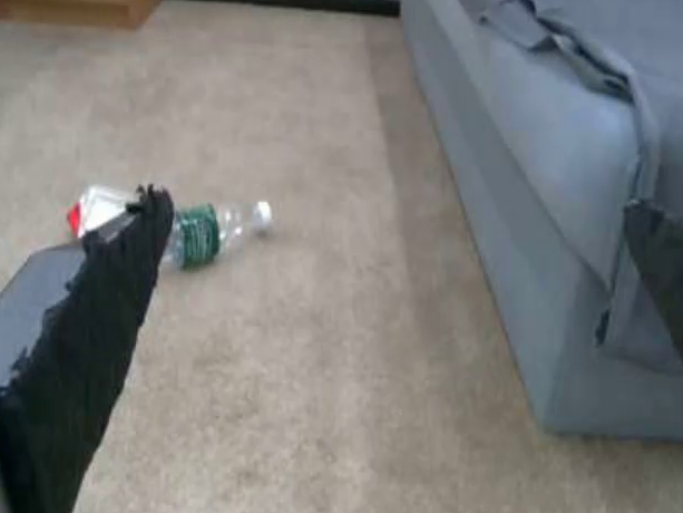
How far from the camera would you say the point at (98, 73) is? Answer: 128.8 cm
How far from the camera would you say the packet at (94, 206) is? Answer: 80.7 cm
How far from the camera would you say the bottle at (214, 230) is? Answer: 78.6 cm
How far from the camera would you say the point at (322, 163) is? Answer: 106.5 cm
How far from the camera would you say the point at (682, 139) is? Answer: 42.6 cm
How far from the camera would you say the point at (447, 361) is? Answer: 70.7 cm
